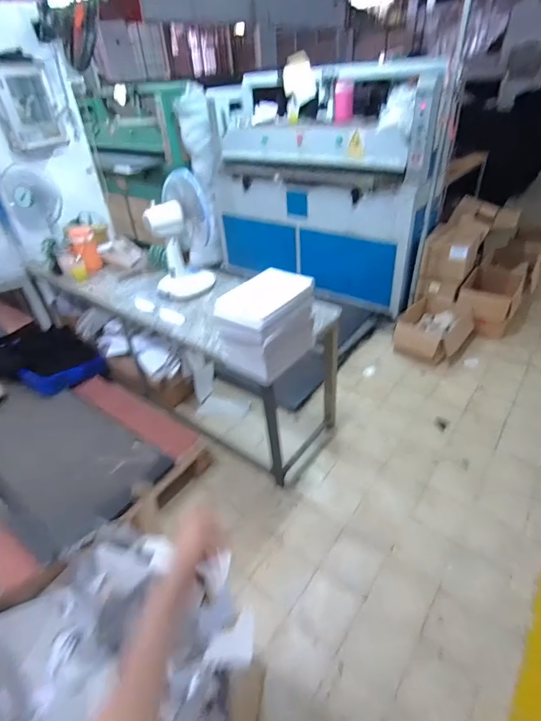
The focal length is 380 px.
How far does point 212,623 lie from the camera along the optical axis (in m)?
0.827

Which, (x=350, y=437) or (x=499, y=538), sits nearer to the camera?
(x=499, y=538)

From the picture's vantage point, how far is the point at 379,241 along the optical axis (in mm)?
2728

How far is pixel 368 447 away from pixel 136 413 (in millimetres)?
1320

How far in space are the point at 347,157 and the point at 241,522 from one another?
2351 mm

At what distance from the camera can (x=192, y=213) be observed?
176.3 cm

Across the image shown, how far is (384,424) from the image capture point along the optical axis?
2.128 metres

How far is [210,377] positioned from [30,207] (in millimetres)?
1490

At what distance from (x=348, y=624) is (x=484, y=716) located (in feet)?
1.455

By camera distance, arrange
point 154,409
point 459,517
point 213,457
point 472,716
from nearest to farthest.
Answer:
point 472,716 < point 459,517 < point 213,457 < point 154,409

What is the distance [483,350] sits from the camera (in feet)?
8.432

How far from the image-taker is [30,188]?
2181mm

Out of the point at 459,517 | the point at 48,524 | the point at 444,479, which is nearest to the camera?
the point at 48,524

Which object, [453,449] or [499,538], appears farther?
[453,449]

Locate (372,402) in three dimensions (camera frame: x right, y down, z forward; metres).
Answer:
(0.615, 0.254, 2.283)

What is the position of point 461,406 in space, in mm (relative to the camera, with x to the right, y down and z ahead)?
(1049, 252, 2093)

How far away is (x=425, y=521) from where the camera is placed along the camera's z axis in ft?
5.361

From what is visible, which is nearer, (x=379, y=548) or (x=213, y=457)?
(x=379, y=548)

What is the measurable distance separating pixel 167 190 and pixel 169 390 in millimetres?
1077

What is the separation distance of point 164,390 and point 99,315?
61.3 cm

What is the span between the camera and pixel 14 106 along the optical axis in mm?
2074

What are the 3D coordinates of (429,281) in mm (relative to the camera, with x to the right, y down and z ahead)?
(1085, -542, 2597)

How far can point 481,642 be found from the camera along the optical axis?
50.55 inches
